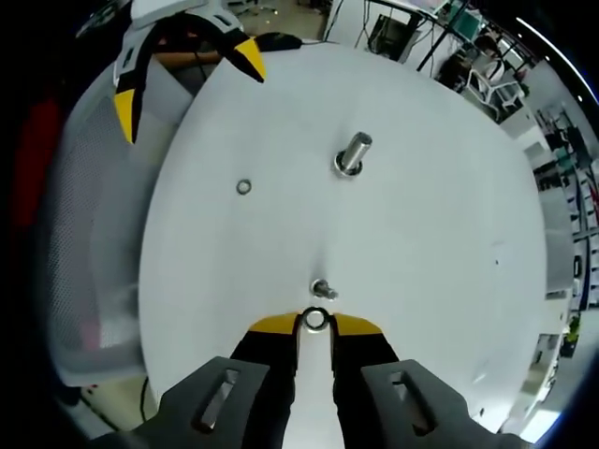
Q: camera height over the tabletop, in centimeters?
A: 21.0 centimetres
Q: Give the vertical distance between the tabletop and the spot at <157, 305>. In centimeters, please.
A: 0.0 centimetres
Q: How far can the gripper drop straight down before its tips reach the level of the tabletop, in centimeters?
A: 7.6 centimetres
